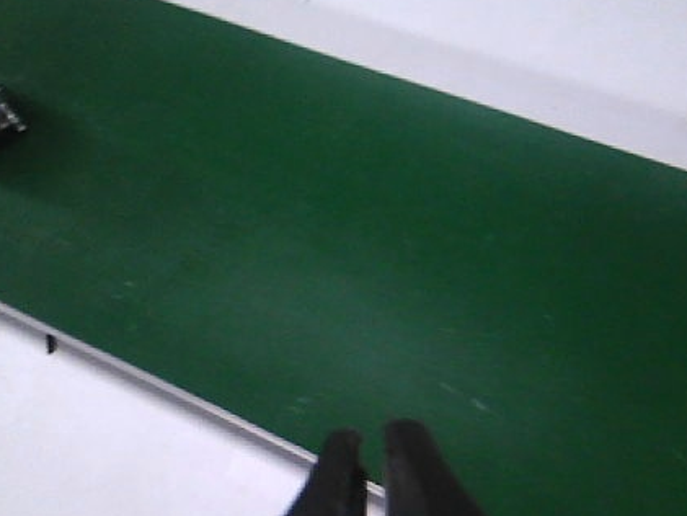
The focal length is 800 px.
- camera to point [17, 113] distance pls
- Depth: 33.9 cm.
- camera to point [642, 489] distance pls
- Depth: 24.5 cm.
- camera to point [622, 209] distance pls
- Depth: 28.4 cm.
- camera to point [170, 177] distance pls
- Depth: 31.9 cm.
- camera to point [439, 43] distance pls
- Depth: 41.2 cm.
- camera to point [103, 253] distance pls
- Depth: 30.8 cm.
